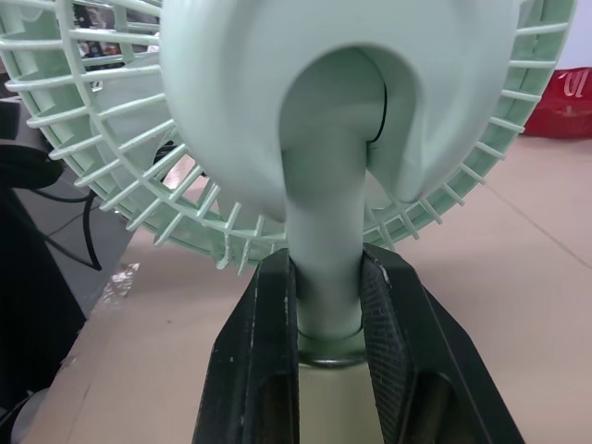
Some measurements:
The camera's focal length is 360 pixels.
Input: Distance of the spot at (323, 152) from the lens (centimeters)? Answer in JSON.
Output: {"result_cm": 6.7}
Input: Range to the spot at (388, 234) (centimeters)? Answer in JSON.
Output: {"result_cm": 11.3}
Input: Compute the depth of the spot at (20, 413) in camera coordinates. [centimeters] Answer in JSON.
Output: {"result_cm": 22.0}
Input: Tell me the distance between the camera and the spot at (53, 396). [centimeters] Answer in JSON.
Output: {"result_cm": 22.8}
